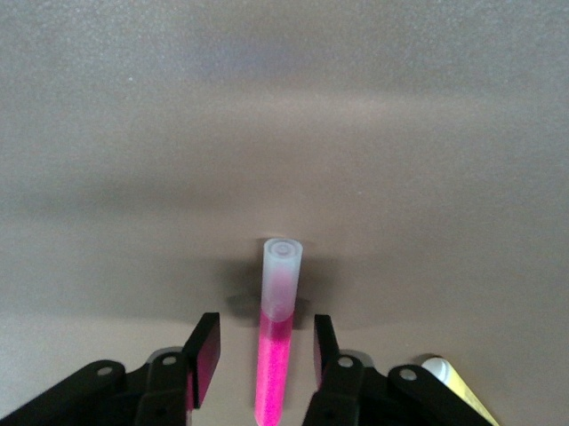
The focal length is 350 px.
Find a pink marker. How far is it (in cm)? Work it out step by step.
Location: (274, 356)
Edges: (258, 331), (291, 333)
Span in the image = √((291 - 258)² + (333 - 331)²) = 33 px
Real span ≈ 1.6 cm
Depth = focal length × real span / span in the image = 350 × 1.6 / 33 = 17.0 cm
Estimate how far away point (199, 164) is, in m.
0.129
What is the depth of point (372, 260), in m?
0.149
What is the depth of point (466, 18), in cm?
10.0
